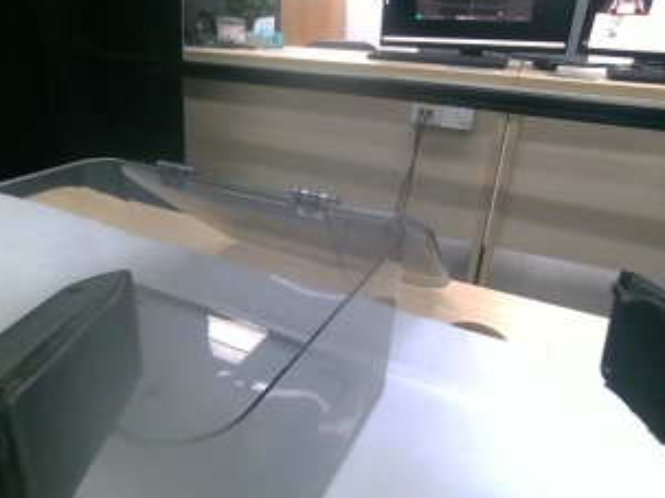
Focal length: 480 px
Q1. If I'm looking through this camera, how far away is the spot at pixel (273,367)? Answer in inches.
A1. About 11.3 inches.

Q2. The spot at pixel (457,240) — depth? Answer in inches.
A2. About 58.5 inches.

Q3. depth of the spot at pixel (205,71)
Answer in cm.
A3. About 118.5 centimetres.

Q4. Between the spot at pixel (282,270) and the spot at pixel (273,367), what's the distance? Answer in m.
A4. About 0.061 metres.

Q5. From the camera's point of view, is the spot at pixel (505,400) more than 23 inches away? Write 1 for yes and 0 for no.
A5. 0

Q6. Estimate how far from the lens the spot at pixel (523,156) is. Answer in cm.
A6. About 132.8 centimetres.

